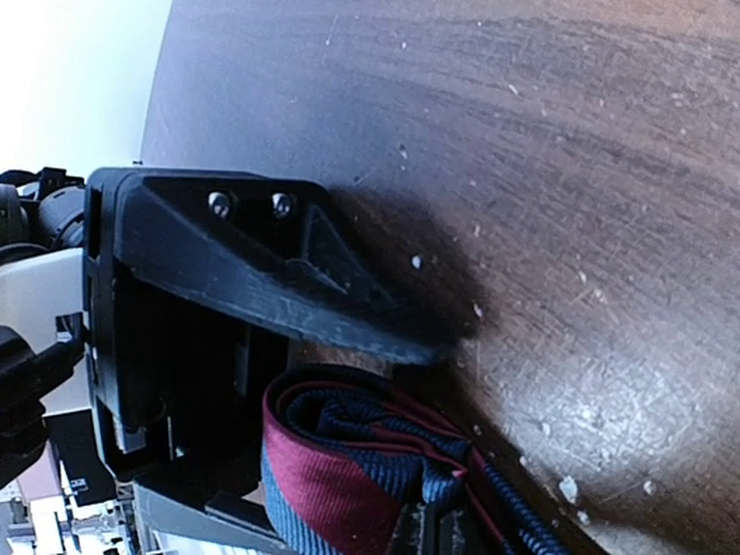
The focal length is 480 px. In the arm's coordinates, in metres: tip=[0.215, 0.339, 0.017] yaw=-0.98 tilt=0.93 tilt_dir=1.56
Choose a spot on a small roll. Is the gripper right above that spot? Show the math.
Small roll: at (327, 473)
Where the gripper would land: (470, 508)
Offset right in the image ≈ -0.011 m
Offset up in the image ≈ 0.014 m
Image right, in the arm's axes = (cos(yaw), sin(yaw)) = (cos(-0.98), sin(-0.98)) = (0.557, -0.830)
Image up, in the arm's axes = (-sin(yaw), cos(yaw)) = (0.830, 0.557)
Move = offset right × image right + offset up × image up = -0.011 × (0.557, -0.830) + 0.014 × (0.830, 0.557) = (0.005, 0.017) m
Target = tip + move = (0.215, 0.339) + (0.005, 0.017) = (0.220, 0.356) m
Length of the move = √(0.005² + 0.017²) = 0.018 m
Lined up (within 0.02 m)? 0.018 < 0.02, so yes
